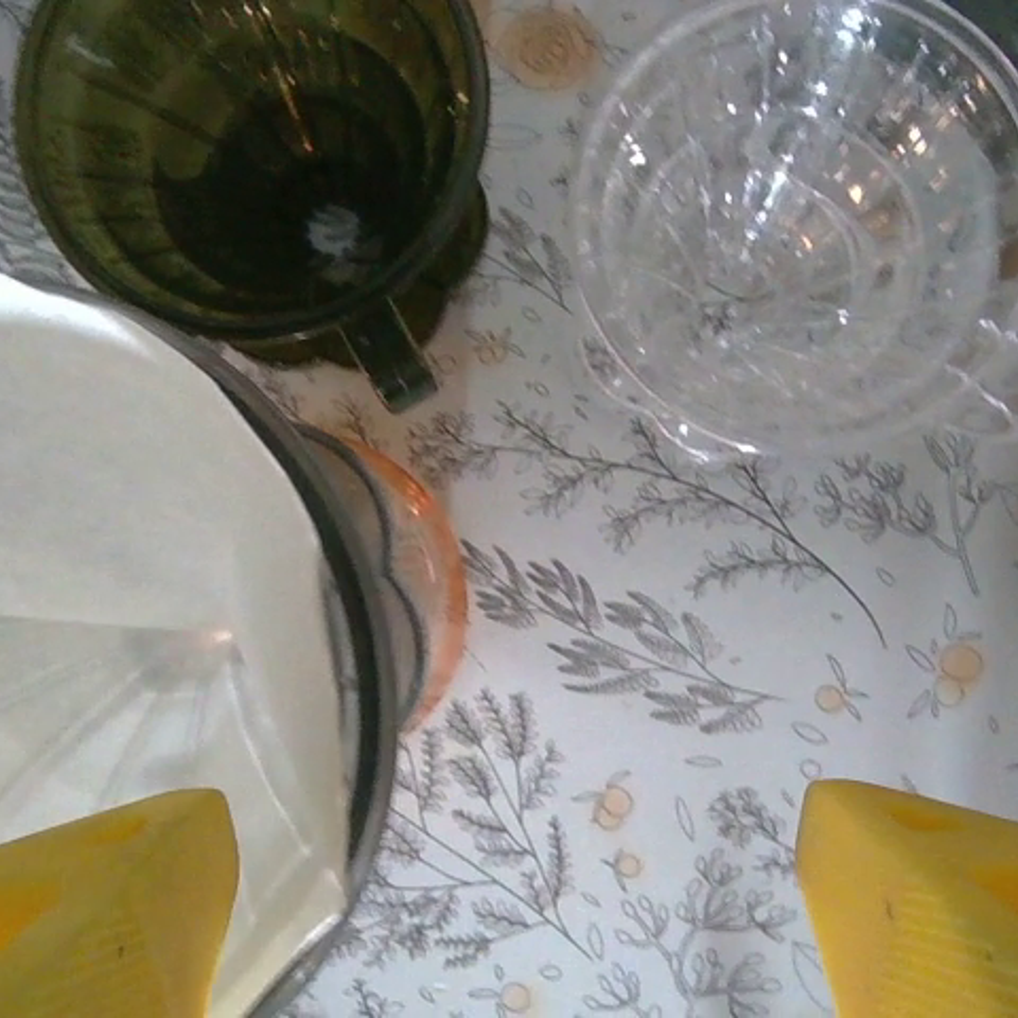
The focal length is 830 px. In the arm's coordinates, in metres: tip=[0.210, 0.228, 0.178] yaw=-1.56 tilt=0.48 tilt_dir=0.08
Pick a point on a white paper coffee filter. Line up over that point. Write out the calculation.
White paper coffee filter: pixel (13, 425)
Going straight down, the gripper lands at: (528, 647)
Offset right in the picture ≈ -0.064 m
Offset up in the picture ≈ 0.048 m
Picture right, in the arm's axes = (cos(yaw), sin(yaw)) = (cos(-1.56), sin(-1.56)) = (0.011, -1.000)
Picture up, in the arm's axes = (-sin(yaw), cos(yaw)) = (1.000, 0.011)
Move = offset right × picture right + offset up × picture up = -0.064 × (0.011, -1.000) + 0.048 × (1.000, 0.011) = (0.047, 0.065) m
Goal = tip + move = (0.210, 0.228) + (0.047, 0.065) = (0.257, 0.293) m
Length of the move = √(0.047² + 0.065²) = 0.080 m
Lined up already (within 0.02 m)? 0.080 ≥ 0.02, so no
